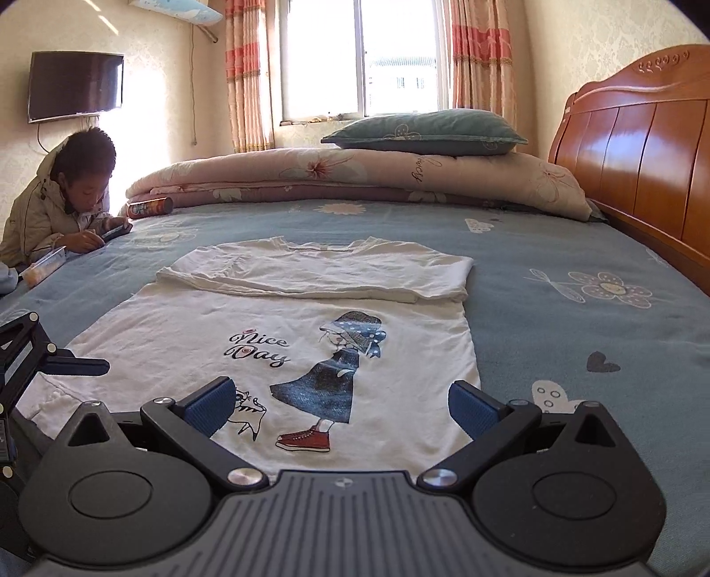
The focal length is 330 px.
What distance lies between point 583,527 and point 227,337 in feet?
1.107

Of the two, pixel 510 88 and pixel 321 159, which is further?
pixel 510 88

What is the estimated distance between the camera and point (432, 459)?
191 millimetres

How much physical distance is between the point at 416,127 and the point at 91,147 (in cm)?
105.5

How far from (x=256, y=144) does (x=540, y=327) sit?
2.751 m

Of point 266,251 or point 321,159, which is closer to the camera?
point 266,251

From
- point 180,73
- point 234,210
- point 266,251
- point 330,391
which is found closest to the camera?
point 330,391

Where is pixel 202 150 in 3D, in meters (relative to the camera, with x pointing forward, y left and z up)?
(2.488, 1.245, 1.361)

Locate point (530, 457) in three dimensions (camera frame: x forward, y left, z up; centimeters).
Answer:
(5.7, -4.0, -3.3)

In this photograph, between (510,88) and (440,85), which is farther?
(440,85)

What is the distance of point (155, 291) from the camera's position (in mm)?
444

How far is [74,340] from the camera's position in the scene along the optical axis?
1.059 ft

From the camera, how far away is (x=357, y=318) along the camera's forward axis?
1.162 ft

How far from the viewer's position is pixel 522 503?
45 millimetres

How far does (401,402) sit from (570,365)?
17.4cm

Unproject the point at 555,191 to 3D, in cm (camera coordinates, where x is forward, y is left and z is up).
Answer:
(82.9, -66.2, 35.5)

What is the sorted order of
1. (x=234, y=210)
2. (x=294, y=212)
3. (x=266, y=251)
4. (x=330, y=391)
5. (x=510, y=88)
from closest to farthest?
(x=330, y=391) → (x=266, y=251) → (x=294, y=212) → (x=234, y=210) → (x=510, y=88)

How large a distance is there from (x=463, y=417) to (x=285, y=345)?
0.228m

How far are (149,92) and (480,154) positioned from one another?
2.280 metres

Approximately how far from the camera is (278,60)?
2.257 meters

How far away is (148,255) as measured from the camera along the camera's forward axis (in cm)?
62.4

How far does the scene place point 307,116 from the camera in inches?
98.33

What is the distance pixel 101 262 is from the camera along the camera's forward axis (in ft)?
2.018
